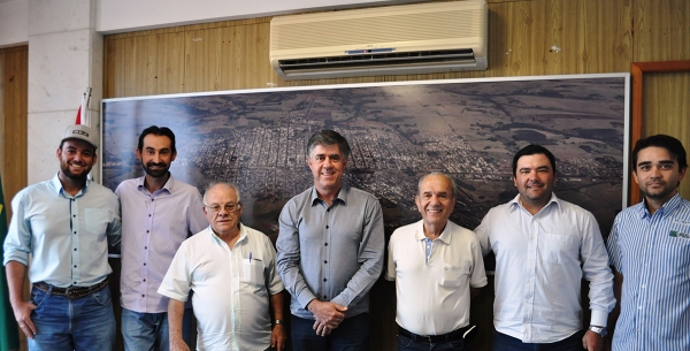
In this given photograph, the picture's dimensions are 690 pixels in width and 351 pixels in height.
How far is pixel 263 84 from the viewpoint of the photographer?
3314 mm

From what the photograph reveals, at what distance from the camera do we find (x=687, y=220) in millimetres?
2176

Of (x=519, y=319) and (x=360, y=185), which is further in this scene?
(x=360, y=185)

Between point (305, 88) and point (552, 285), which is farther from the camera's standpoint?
point (305, 88)

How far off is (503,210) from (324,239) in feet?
3.17

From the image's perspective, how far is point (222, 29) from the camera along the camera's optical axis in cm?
342

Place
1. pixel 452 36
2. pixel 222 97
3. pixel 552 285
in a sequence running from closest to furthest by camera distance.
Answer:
1. pixel 552 285
2. pixel 452 36
3. pixel 222 97

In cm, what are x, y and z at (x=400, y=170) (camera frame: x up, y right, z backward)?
(3, 35, -301)

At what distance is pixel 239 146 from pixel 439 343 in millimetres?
1837

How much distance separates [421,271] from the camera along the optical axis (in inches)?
95.1

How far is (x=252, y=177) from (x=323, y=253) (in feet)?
3.16

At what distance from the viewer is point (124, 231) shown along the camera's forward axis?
3.03 m

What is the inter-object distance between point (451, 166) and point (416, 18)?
90 centimetres

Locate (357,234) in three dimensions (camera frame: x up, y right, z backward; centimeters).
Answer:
(-31, 6, -259)

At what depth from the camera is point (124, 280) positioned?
118 inches

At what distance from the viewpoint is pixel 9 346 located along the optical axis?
10.4 ft

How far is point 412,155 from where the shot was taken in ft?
9.81

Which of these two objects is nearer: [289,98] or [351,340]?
[351,340]

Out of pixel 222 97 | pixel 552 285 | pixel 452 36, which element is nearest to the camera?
pixel 552 285

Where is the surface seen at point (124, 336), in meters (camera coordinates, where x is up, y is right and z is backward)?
(-0.99, -1.36, -2.98)

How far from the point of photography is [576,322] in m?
2.38

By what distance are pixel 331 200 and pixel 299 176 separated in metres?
0.60

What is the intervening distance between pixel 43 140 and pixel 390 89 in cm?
263
